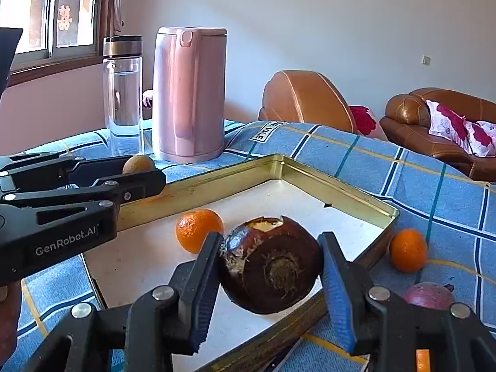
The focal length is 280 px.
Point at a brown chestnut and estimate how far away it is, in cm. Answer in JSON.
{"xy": [271, 261], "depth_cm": 9.9}
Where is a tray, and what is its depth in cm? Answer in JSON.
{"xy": [126, 267], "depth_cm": 23.2}
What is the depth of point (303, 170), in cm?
37.9
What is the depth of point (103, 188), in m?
0.136
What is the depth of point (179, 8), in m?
2.142
